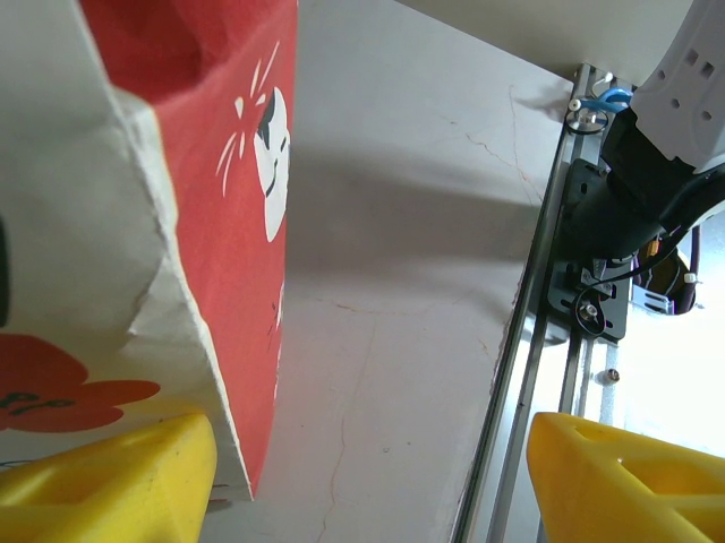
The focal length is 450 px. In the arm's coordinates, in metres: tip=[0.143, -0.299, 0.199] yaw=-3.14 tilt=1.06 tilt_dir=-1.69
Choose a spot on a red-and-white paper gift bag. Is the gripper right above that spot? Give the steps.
Red-and-white paper gift bag: pixel (121, 339)
Where the gripper would land: (298, 520)
Error right in the picture ~ -0.044 m
Error up in the picture ~ 0.005 m
Picture right, in the arm's axes = (cos(yaw), sin(yaw)) = (cos(-3.14), sin(-3.14)) = (-1.000, -0.002)
Picture up, in the arm's axes = (-sin(yaw), cos(yaw)) = (0.002, -1.000)
Move = error right * picture right + error up * picture up = -0.044 * (-1.000, -0.002) + 0.005 * (0.002, -1.000) = (0.044, -0.005) m
New position = tip + move = (0.143, -0.299) + (0.044, -0.005) = (0.187, -0.304) m
Distance to move = sqrt(0.044**2 + (-0.005)**2) = 0.044 m
Lined up (within 0.02 m)? 0.044 >= 0.02, so no
